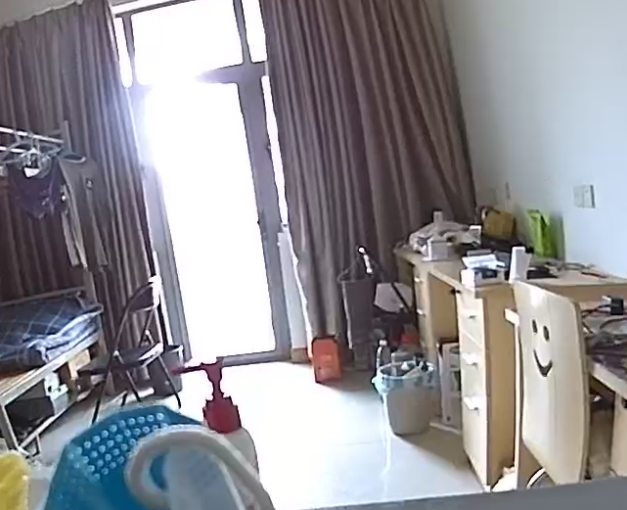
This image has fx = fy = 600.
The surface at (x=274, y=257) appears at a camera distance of 4.05 m.
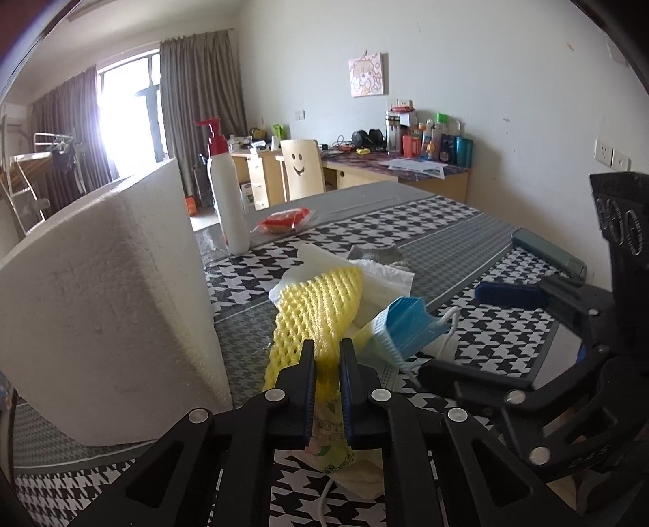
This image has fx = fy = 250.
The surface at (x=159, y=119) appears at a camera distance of 2.37 m.
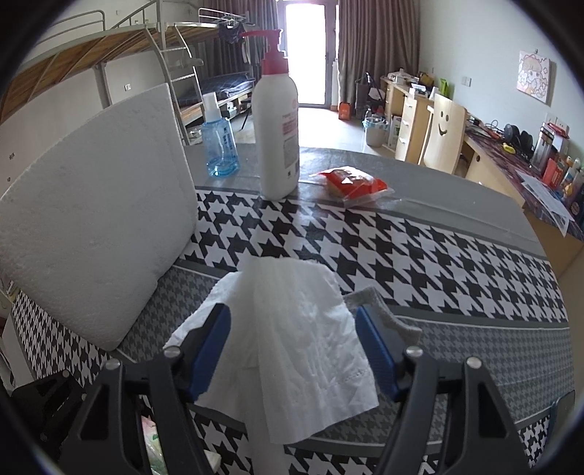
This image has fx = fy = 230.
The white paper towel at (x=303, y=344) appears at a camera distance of 0.12 m.
